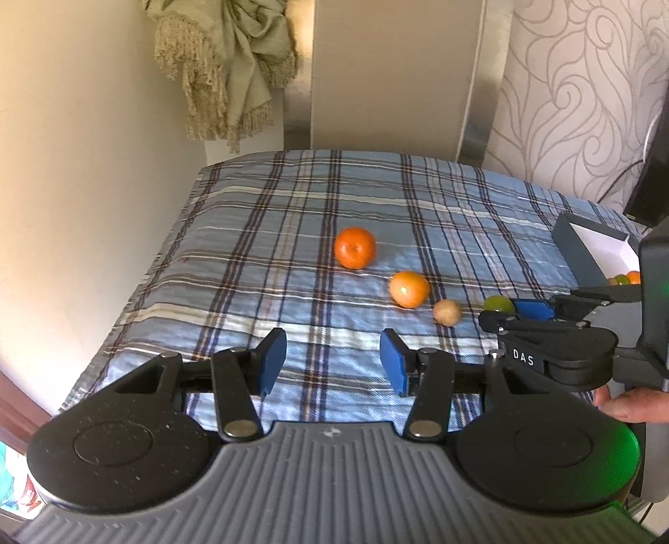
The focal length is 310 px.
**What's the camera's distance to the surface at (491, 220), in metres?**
0.385 m.

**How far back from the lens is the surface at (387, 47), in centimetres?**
43.2 cm.

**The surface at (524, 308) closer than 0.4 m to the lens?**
Yes.

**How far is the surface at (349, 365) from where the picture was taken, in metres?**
0.220 m.

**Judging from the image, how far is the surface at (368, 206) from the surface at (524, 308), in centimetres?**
22.6 cm.

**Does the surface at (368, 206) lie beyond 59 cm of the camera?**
No.

